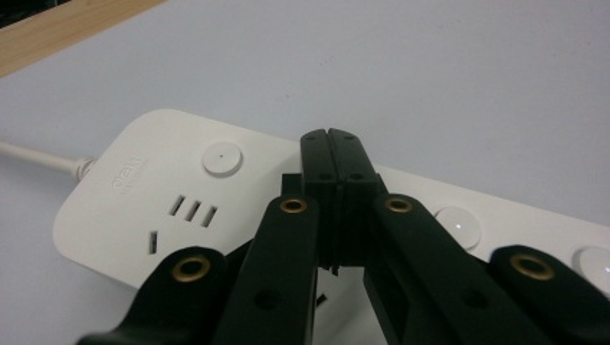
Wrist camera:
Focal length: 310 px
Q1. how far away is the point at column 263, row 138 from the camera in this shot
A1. 124 millimetres

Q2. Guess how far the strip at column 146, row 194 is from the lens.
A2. 111 millimetres

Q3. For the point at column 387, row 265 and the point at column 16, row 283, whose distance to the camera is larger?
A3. The point at column 16, row 283

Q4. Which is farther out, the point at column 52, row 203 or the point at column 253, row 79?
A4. The point at column 253, row 79

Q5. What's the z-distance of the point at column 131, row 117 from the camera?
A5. 173 millimetres

